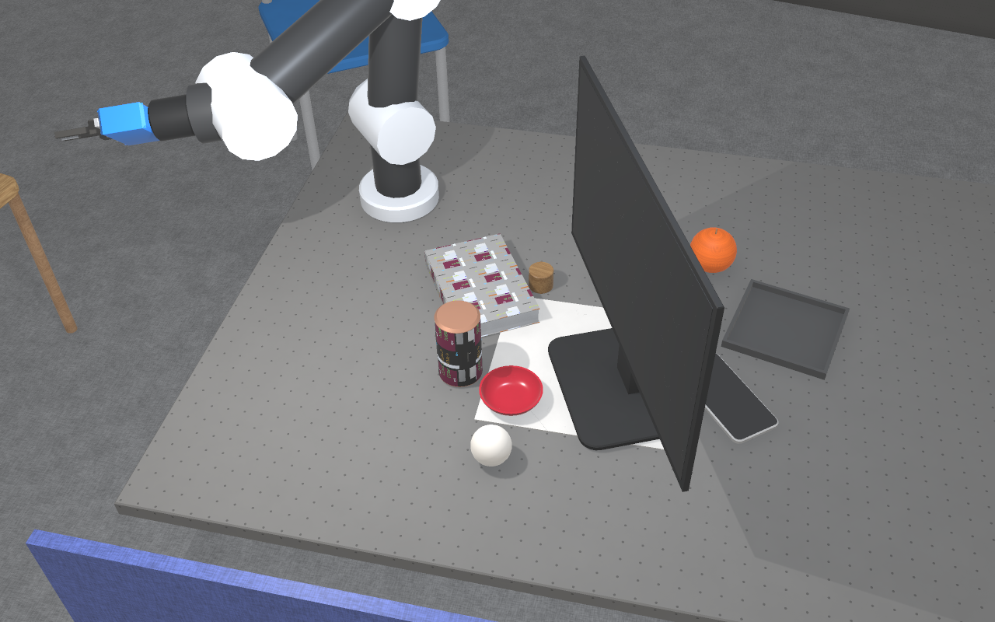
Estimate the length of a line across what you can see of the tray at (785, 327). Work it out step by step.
Actual span ≈ 15.7 cm
Edges: (736, 311), (836, 344)
Span in pixels = √((836 - 736)² + (344 - 311)²) = 105 px
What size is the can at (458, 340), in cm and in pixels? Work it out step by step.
Actual span ≈ 13.1 cm
Edges: (455, 301), (462, 386)
Span in pixels = √((462 - 455)² + (386 - 301)²) = 85 px
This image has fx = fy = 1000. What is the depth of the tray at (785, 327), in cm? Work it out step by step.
Distance from the camera = focal length · actual span / span in pixels = 1000 · 15.7 / 105 = 149.5 cm
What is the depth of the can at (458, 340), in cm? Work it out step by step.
Distance from the camera = focal length · actual span / span in pixels = 1000 · 13.1 / 85 = 154.1 cm
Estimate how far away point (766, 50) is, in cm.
347.4
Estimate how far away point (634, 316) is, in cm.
132.2
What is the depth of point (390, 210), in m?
1.743
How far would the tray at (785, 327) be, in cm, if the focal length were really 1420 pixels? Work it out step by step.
Distance from the camera = focal length · actual span / span in pixels = 1420 · 15.7 / 105 = 212.3 cm
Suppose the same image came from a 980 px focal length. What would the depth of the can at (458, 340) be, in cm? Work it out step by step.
Distance from the camera = focal length · actual span / span in pixels = 980 · 13.1 / 85 = 151.0 cm
